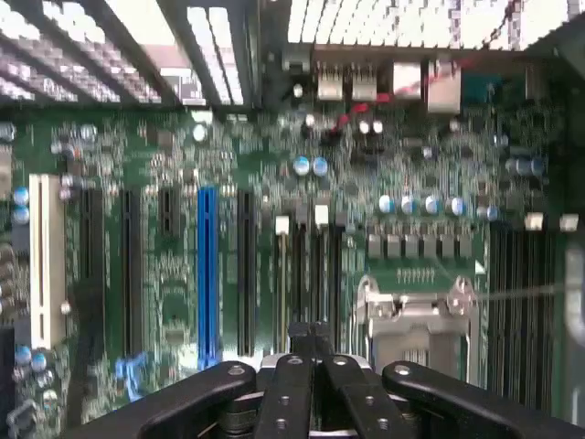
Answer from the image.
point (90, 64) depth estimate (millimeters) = 138
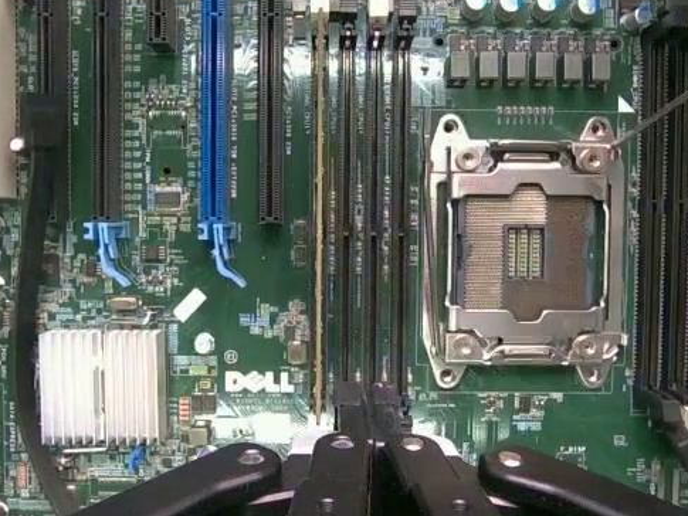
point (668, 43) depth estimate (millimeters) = 208
